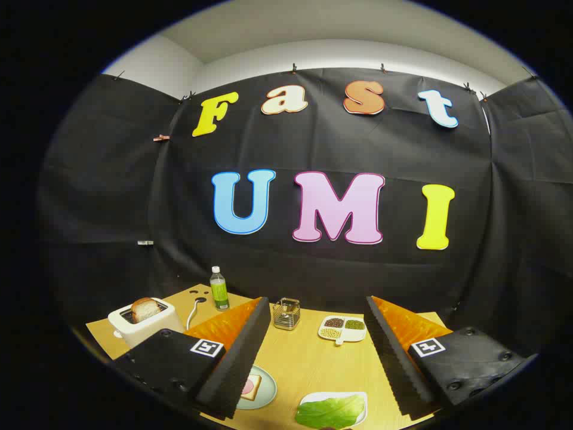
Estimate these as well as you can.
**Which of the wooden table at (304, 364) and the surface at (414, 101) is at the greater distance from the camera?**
The more distant is the surface at (414, 101).

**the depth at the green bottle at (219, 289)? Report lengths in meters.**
Looks like 0.690 m.

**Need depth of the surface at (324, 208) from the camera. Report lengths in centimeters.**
The camera is 77.3 cm from the surface at (324, 208).

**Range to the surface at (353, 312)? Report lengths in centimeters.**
The depth is 73.3 cm.

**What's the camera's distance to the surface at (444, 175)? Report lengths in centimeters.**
About 62.3 cm.

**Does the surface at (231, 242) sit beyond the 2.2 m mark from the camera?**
No.

